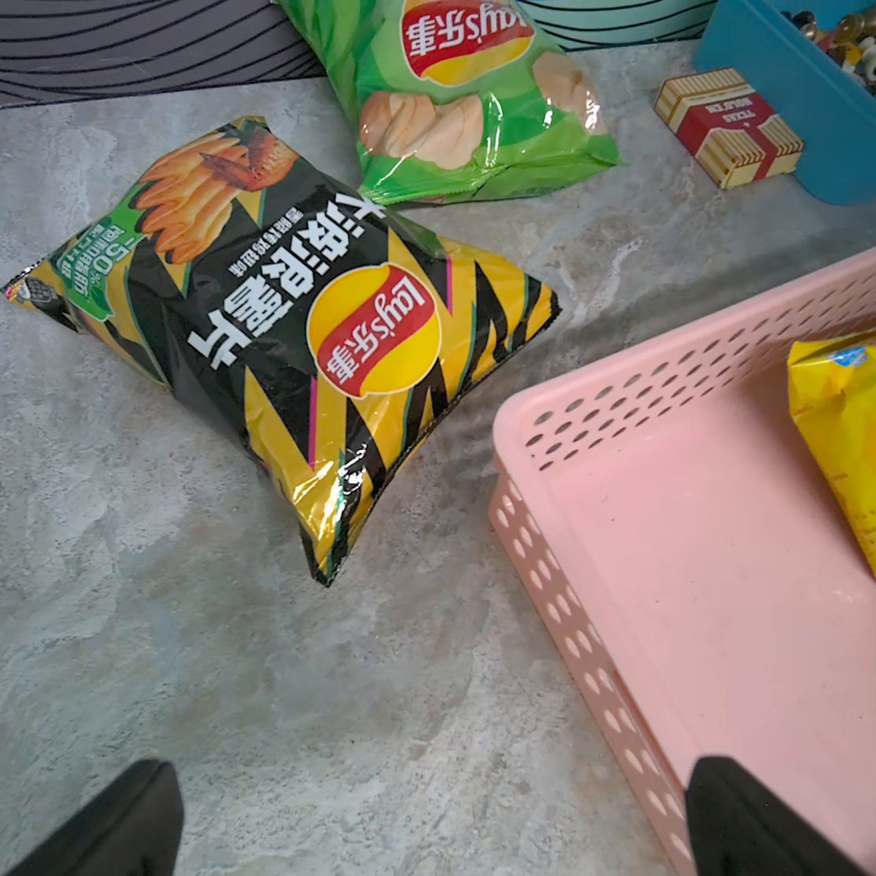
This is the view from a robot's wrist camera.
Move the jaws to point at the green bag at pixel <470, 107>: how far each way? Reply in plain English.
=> About 2.1 cm to the right and 12.9 cm up.
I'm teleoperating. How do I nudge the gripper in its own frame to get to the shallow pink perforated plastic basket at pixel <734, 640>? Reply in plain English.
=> In the end effector's own frame, reaching the shallow pink perforated plastic basket at pixel <734, 640> takes a move of 14.1 cm to the right, 8.6 cm down and 12.8 cm forward.
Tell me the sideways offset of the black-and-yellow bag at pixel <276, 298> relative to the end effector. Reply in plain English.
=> For the black-and-yellow bag at pixel <276, 298>: 6.6 cm to the left.
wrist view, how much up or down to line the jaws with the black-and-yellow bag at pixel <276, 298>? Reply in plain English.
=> Jog 5.1 cm up.
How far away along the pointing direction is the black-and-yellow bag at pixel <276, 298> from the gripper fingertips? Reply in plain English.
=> 17.2 cm more.
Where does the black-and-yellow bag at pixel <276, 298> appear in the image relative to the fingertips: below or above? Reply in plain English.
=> The black-and-yellow bag at pixel <276, 298> appears above the fingertips in the image.
